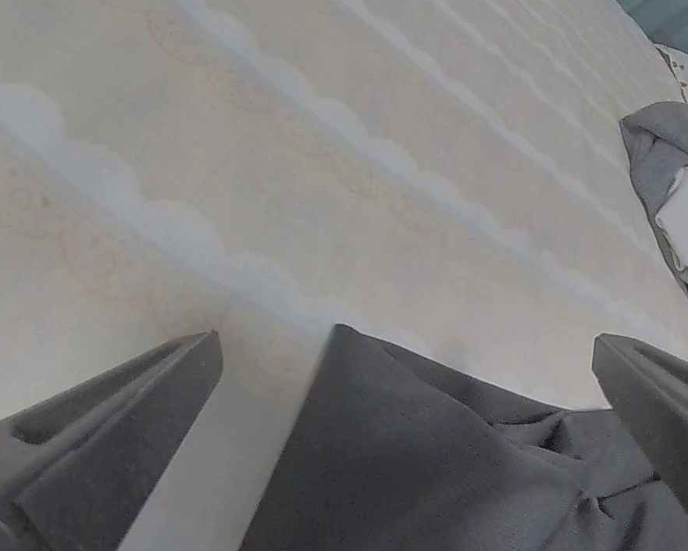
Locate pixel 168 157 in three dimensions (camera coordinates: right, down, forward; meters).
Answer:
(-0.055, -0.033, 0.118)

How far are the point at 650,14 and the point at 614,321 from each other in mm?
1552

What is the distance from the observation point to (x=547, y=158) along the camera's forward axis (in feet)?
0.792

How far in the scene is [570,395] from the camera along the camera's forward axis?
188 millimetres

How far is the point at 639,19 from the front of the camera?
1046 mm

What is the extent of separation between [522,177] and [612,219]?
118 millimetres

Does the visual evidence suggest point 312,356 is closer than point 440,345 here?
Yes

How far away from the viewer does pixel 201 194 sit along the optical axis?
0.399 feet

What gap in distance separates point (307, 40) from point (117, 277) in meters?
0.122

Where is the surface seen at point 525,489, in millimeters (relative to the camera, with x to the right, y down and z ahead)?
(56, 74, 125)

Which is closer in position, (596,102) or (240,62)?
(240,62)

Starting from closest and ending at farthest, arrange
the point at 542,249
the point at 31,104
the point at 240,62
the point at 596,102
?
the point at 31,104
the point at 240,62
the point at 542,249
the point at 596,102

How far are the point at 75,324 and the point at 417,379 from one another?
9.9cm

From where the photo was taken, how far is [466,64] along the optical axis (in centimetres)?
22.0

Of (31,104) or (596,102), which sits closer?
(31,104)

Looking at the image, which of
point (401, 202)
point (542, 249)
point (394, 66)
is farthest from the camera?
point (542, 249)

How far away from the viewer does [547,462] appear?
138 mm

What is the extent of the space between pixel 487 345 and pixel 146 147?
0.147 meters

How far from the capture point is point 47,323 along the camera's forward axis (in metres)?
0.094

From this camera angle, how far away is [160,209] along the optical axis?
0.114 metres

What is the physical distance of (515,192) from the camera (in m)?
0.208

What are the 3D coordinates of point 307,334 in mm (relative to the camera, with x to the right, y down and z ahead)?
(-11, 18, 130)

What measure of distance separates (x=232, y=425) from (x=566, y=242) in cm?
20.4
